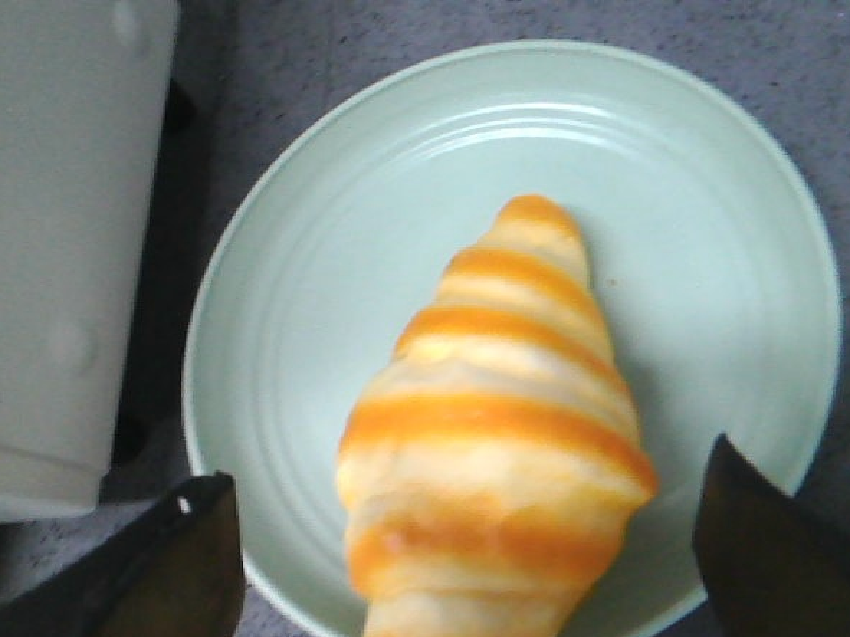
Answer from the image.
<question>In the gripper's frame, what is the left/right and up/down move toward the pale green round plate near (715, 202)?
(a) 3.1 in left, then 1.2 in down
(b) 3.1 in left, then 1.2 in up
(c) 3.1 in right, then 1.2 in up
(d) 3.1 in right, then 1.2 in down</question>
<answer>(c) 3.1 in right, then 1.2 in up</answer>
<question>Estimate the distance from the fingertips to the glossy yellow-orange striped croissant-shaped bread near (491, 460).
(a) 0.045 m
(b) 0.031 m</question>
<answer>(a) 0.045 m</answer>
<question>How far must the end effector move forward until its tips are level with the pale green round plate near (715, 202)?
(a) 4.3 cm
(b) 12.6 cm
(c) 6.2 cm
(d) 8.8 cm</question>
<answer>(b) 12.6 cm</answer>
